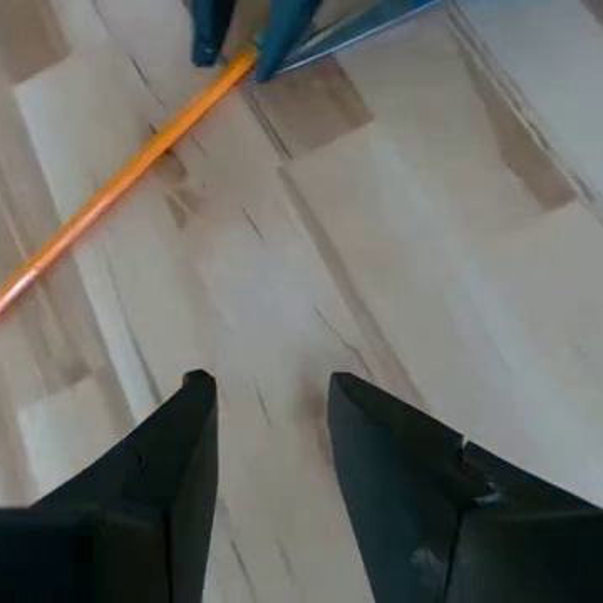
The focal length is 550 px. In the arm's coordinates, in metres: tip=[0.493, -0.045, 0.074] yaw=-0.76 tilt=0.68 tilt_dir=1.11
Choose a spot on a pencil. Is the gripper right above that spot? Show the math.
Pencil: pixel (113, 181)
Where the gripper would land: (320, 429)
Gap right in the picture ≈ -0.080 m
Gap up in the picture ≈ 0.102 m
Picture right, in the arm's axes = (cos(yaw), sin(yaw)) = (cos(-0.76), sin(-0.76)) = (0.725, -0.689)
Picture up, in the arm's axes = (-sin(yaw), cos(yaw)) = (0.689, 0.725)
Move = gap right · picture right + gap up · picture up = -0.080 · (0.725, -0.689) + 0.102 · (0.689, 0.725) = (0.012, 0.129) m
Target = tip + move = (0.493, -0.045) + (0.012, 0.129) = (0.505, 0.084) m
Distance to move = √(0.012² + 0.129²) = 0.130 m
Lined up (within 0.02 m)? 0.130 ≥ 0.02, so no
